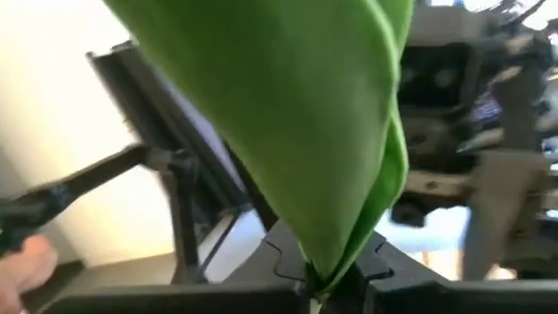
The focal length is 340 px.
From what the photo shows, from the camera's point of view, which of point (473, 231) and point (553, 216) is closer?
point (473, 231)

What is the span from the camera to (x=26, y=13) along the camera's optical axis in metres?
2.665

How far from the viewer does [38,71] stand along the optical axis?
282.6 centimetres

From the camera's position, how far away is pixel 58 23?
8.796 feet

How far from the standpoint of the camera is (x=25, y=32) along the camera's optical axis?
2.722m

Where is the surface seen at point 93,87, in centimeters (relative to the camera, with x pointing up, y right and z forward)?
(56.4, -151.4, 281.4)

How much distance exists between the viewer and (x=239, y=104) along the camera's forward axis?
6.0 centimetres

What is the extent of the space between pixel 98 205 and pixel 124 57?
138.4 centimetres

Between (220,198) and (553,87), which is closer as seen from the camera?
(553,87)

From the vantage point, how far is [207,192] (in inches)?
133.28

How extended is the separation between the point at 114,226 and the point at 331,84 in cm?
362.9

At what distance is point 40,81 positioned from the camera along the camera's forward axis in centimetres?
285.8

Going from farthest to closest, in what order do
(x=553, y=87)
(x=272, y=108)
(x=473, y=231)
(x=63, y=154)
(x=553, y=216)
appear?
(x=63, y=154) → (x=553, y=87) → (x=553, y=216) → (x=473, y=231) → (x=272, y=108)

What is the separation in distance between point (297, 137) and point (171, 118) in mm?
3191

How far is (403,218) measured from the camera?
0.204m

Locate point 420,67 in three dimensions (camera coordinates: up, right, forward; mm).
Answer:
(43, 69, 164)

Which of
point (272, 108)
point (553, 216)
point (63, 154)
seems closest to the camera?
point (272, 108)

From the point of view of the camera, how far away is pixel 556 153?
158 millimetres

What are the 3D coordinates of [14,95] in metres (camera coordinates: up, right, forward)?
(0.527, -2.263, 2.954)

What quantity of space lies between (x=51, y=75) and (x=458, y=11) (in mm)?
3355

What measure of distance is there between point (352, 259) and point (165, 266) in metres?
3.279

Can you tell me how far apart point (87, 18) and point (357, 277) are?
10.707ft

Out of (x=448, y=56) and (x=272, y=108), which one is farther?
(x=448, y=56)
